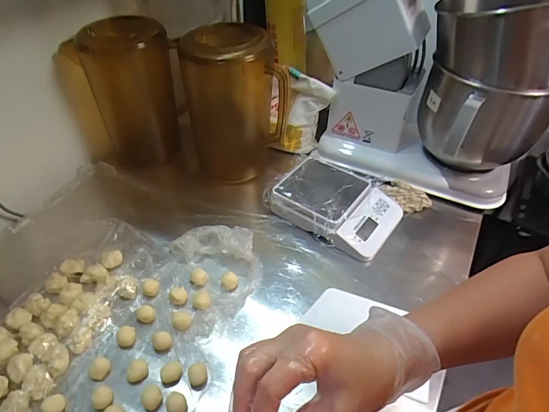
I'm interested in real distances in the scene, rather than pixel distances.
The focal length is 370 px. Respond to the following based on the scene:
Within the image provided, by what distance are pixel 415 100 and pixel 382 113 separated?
0.07 metres

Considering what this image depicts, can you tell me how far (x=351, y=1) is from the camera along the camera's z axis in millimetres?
691

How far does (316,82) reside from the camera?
0.81 metres

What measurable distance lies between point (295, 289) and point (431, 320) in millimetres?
325

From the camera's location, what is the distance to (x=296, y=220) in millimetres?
725

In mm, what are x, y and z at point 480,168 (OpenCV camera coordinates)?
(422, -77, 806)

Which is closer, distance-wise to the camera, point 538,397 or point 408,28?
point 538,397

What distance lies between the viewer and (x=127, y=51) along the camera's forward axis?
0.68m

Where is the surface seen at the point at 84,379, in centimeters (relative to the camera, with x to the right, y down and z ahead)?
(-27.0, 24.7, 50.4)

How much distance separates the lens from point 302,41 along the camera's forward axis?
0.92 metres

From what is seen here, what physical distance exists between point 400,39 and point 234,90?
329mm

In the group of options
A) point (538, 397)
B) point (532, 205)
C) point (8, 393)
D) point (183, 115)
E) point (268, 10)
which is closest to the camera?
point (538, 397)

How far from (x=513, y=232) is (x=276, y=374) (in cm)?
156.3

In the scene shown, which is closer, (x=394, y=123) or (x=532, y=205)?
(x=394, y=123)

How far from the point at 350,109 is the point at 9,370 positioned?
2.560 feet

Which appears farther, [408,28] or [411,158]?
[411,158]

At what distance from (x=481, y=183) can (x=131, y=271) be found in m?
0.72

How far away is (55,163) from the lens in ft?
3.71

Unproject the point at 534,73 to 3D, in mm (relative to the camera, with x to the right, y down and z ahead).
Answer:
(422, -216, 647)

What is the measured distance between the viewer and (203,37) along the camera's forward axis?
2.345ft

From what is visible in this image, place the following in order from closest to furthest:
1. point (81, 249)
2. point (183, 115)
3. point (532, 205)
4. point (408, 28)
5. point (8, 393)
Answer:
point (8, 393) → point (81, 249) → point (408, 28) → point (183, 115) → point (532, 205)

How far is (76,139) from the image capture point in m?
1.03

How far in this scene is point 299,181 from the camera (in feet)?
2.52
